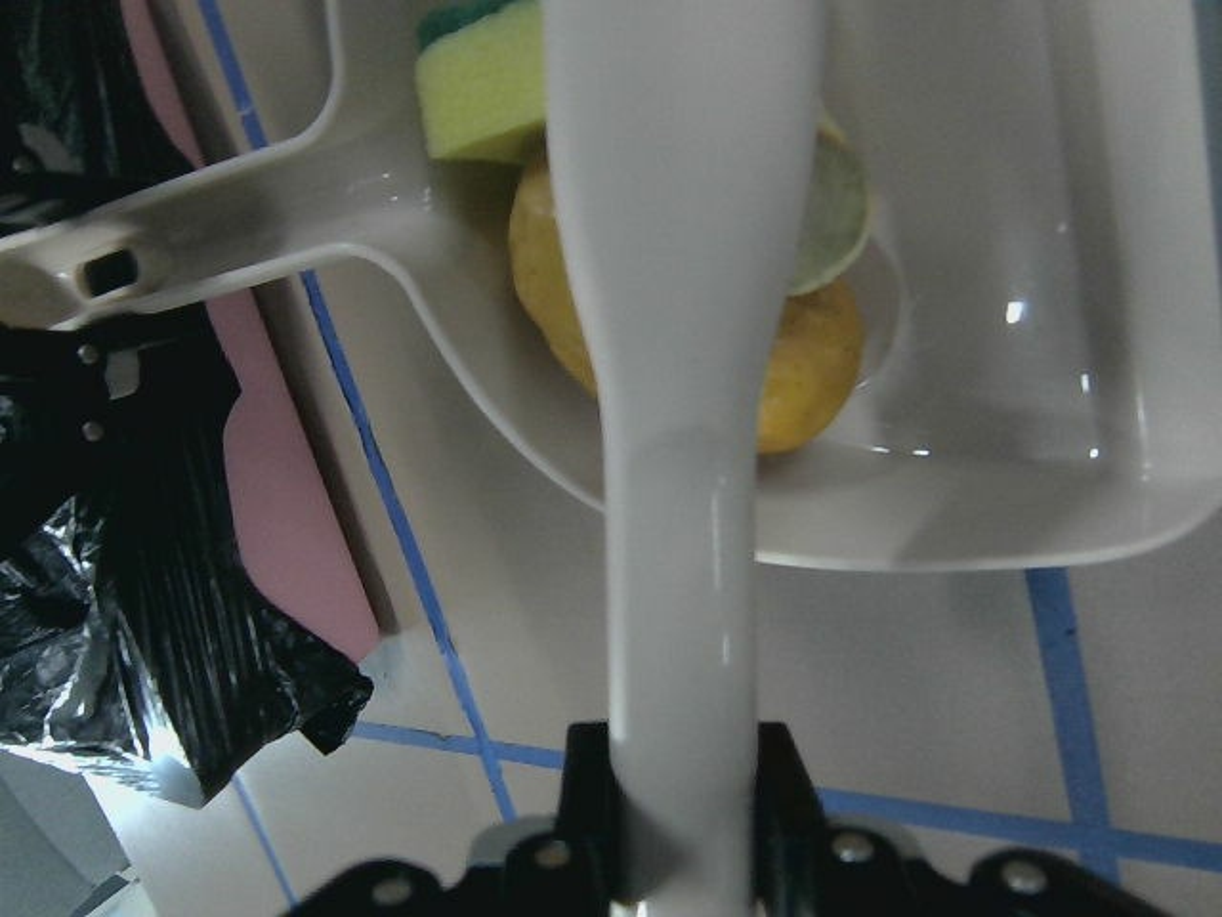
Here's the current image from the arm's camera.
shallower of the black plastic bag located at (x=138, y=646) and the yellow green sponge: The yellow green sponge
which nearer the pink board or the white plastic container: The white plastic container
